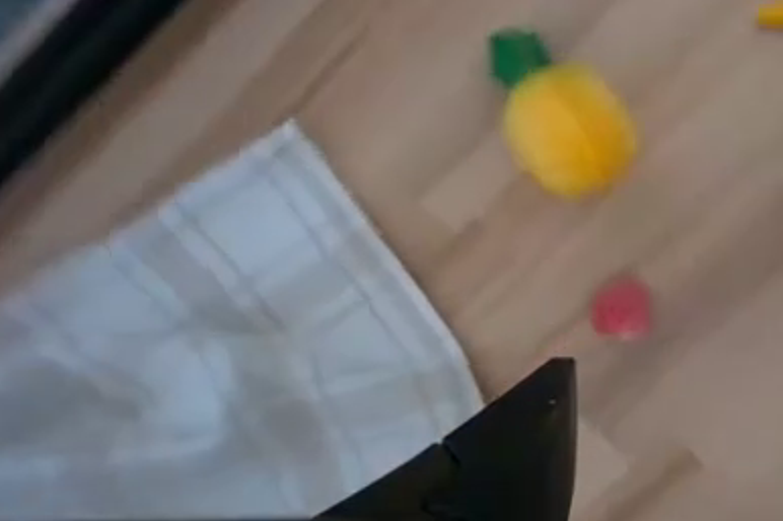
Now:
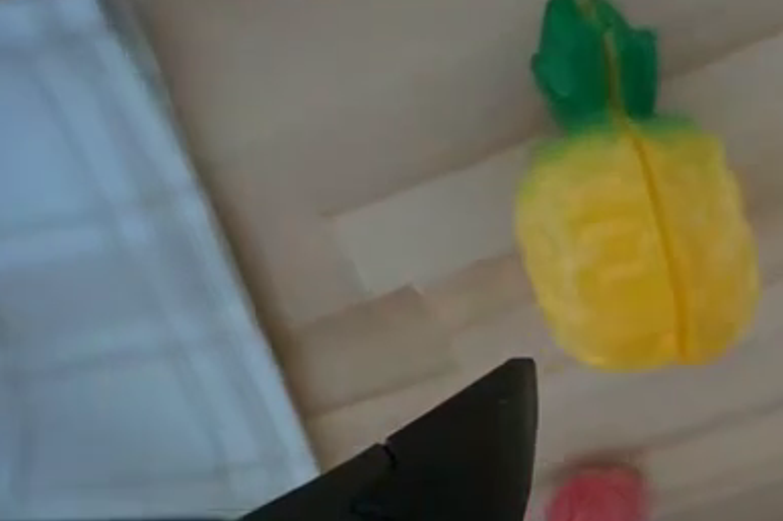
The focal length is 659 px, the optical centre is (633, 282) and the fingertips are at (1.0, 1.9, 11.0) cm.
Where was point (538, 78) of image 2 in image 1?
[493, 72]
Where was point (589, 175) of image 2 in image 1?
[528, 98]
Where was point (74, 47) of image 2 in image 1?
[286, 154]
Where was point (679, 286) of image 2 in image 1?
[593, 142]
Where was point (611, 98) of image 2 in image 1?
[525, 63]
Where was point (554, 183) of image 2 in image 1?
[515, 110]
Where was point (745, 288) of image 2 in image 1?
[622, 125]
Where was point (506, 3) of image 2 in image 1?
[468, 49]
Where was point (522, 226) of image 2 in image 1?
[511, 140]
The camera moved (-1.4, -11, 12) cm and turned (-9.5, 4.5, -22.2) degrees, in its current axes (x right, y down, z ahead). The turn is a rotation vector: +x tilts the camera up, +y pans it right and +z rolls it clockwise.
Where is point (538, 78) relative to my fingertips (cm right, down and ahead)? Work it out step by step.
Match in image 1: (493, 72)
Lens distortion: small
Corrected for the turn = (493, 72) rotated by (9.5, -4.5, 22.2) degrees = (547, -111)
Shift in y = -111 − 78 = -189 px
Pixels from centre = -111 − 282 = -393 px
Depth = (focal length × move down − pixels from centre × move ahead) / shift = (659 × (-11) − (-393) × 12) / (-189) = (-7249 − (-4716)) / (-189) = -2533 / (-189) = 13.4 cm
Right of the camera = (x − centre x) × depth / focal length = (538 − 633) × 13.4 / 659 = -1.9 cm
Down from the camera = (y − centre y) × depth / focal length = (78 − 282) × 13.4 / 659 = -4.1 cm
From the fingertips = (right, down, depth) − fingertips = (-1.9, -4.1, 13.4) − (1.0, 1.9, 11.0) = (-2.9, -6.0, 2.4) cm
Is that point where the fingertips would close? no
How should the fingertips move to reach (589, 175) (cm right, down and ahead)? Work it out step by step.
Match in image 1: (528, 98)
Lens distortion: small
Corrected for the turn = (528, 98) rotated by (9.5, -4.5, 22.2) degrees = (573, -66)
Shift in y = -66 − 175 = -241 px
Pixels from centre = -66 − 282 = -348 px
Depth = (focal length × move down − pixels from centre × move ahead) / shift = (659 × (-11) − (-348) × 12) / (-241) = (-7249 − (-4176)) / (-241) = -3073 / (-241) = 12.8 cm
Right of the camera = (x − centre x) × depth / focal length = (589 − 633) × 12.8 / 659 = -0.9 cm
Down from the camera = (y − centre y) × depth / focal length = (175 − 282) × 12.8 / 659 = -2.1 cm
From the fingertips = (right, down, depth) − fingertips = (-0.9, -2.1, 12.8) − (1.0, 1.9, 11.0) = (-1.9, -4.0, 1.8) cm
Is that point where the fingertips would close? no
